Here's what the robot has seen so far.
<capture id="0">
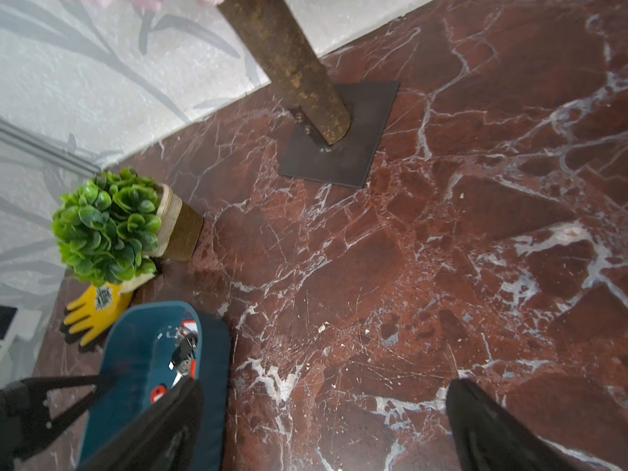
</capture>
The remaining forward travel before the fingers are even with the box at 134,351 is 19.9 cm.
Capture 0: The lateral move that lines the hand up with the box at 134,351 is 26.6 cm to the left.
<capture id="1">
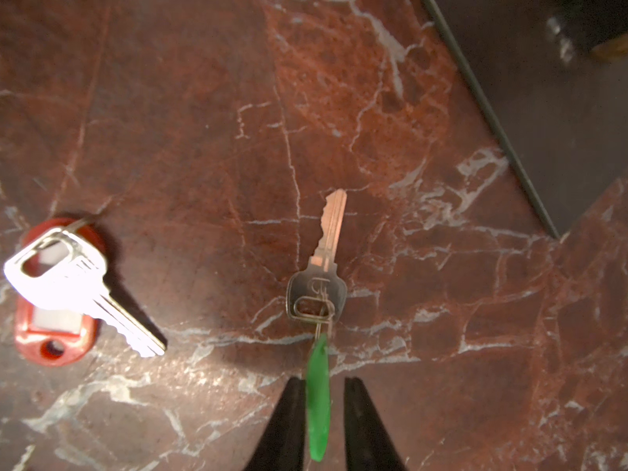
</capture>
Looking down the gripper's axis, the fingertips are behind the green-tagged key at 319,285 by 2.9 cm.
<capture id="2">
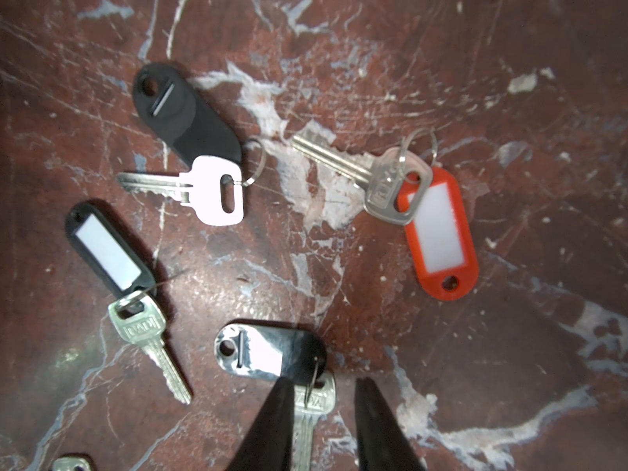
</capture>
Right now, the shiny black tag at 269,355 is 3.0 cm from the gripper tips.
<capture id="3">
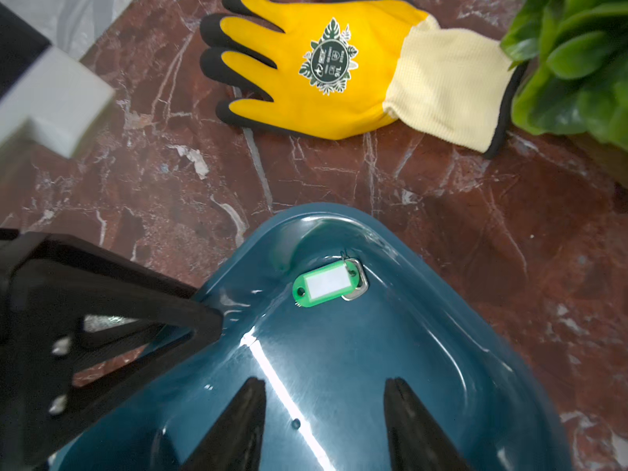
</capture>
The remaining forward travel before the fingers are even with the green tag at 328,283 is 8.7 cm.
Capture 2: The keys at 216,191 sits 8.0 cm from the gripper's fingertips.
